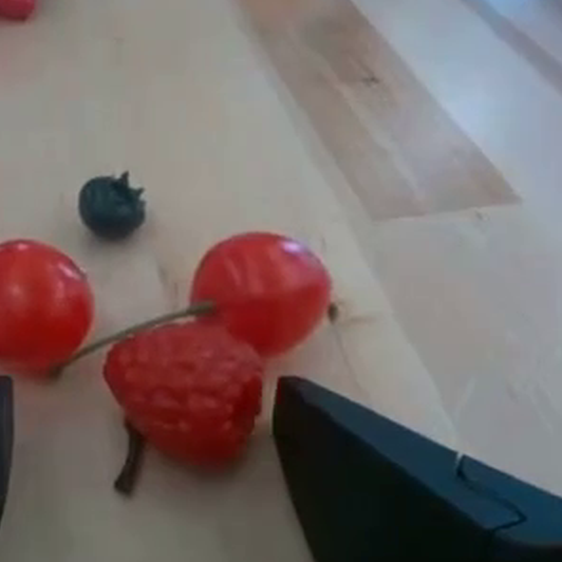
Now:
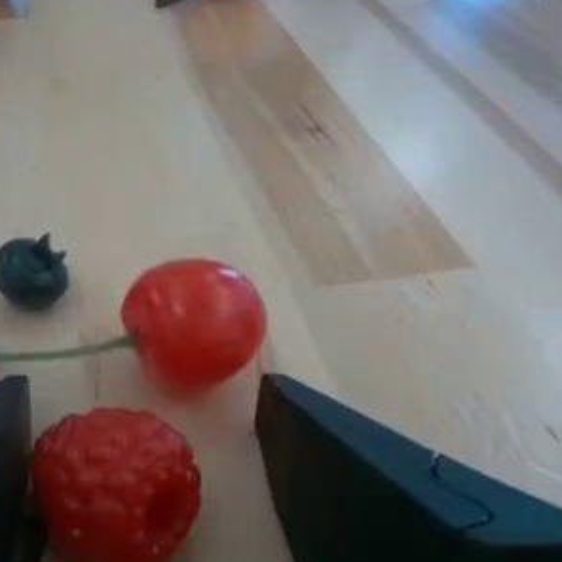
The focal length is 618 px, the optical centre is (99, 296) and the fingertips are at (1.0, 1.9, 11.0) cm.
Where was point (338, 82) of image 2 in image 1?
[392, 35]
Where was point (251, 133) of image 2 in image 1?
[307, 84]
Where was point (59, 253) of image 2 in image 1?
[138, 189]
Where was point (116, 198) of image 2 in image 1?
[183, 143]
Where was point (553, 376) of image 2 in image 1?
out of view
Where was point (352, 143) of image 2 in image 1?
[405, 91]
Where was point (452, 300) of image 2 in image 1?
[501, 232]
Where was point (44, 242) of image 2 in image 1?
[124, 179]
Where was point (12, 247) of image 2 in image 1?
[95, 185]
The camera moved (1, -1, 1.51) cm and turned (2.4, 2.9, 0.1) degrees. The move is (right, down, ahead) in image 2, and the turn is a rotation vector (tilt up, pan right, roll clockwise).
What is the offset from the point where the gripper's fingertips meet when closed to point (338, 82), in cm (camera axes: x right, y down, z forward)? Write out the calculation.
Same point in image 1: (392, 35)
Lens distortion: small, but the shift is too small to rely on once the turn is undone
Estimated depth ≈ 19.3 cm
Right of the camera ≈ 7.6 cm
Down from the camera ≈ -6.8 cm
From the fingertips = (right, down, depth) − fingertips = (7.6, -6.8, 19.3) − (1.0, 1.9, 11.0) = (6.6, -8.7, 8.3) cm
If I closed now, would that point be between the fingertips? no
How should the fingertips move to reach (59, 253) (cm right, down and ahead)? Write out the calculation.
Same point in image 1: (138, 189)
Lens distortion: small
With the camera's turn undone = (138, 189) rotated by (-2.4, -2.9, -0.1) degrees = (106, 216)
Parallax in x = 106 − 59 = 47 px
Pixels from centre = 106 − 99 = 7 px
Depth = (focal length × move right − pixels from centre × move ahead) / parallax = (618 × 1 − 7 × 1.51) / 47 = (618 − 10.57) / 47 = 607.43 / 47 = 12.9 cm
Right of the camera = (x − centre x) × depth / focal length = (59 − 99) × 12.9 / 618 = -0.8 cm
Down from the camera = (y − centre y) × depth / focal length = (253 − 296) × 12.9 / 618 = -0.9 cm
From the fingertips = (right, down, depth) − fingertips = (-0.8, -0.9, 12.9) − (1.0, 1.9, 11.0) = (-1.8, -2.8, 1.9) cm
If I closed now, would that point be between the fingertips? no
